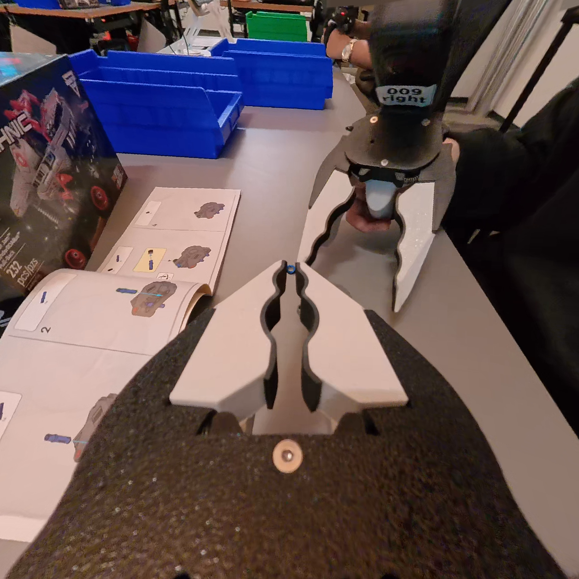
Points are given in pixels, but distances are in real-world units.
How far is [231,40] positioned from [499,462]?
1473 mm

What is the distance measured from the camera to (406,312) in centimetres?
24.2

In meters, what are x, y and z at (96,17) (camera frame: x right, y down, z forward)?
(-1.662, -2.333, 2.087)

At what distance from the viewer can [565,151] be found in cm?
24.5

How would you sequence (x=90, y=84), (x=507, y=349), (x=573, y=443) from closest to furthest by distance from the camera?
(x=573, y=443) → (x=507, y=349) → (x=90, y=84)

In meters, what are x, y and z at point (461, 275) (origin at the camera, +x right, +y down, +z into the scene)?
(0.196, -0.016, 0.276)

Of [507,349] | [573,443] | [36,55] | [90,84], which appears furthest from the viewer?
[90,84]

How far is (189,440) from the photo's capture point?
0.182 ft

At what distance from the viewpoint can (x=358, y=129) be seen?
0.208 meters

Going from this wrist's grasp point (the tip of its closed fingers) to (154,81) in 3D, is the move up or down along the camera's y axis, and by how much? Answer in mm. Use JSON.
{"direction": "up", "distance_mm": 411}

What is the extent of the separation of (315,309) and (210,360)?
4.3cm

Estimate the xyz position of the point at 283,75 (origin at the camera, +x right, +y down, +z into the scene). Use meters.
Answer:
(-0.015, -0.510, 0.578)

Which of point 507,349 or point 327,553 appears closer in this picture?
point 327,553

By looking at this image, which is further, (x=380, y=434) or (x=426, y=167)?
(x=426, y=167)

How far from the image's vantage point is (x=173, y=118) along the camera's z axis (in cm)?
37.6

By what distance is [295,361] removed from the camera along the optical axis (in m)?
0.207

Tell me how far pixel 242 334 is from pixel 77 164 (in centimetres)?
31.9

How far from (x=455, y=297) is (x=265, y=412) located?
0.223 meters

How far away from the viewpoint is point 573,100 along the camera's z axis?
0.796 feet

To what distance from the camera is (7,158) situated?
7.35 inches

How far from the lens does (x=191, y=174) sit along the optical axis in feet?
1.281

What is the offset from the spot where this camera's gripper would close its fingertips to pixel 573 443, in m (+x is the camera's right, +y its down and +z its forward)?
(0.205, 0.126, 0.023)

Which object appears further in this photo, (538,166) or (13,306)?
(538,166)

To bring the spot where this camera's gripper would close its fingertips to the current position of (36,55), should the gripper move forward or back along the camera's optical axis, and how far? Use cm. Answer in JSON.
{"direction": "forward", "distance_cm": 10.5}

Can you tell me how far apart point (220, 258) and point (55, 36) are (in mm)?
3514

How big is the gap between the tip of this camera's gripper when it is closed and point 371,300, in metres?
0.131

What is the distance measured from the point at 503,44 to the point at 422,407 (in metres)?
4.210
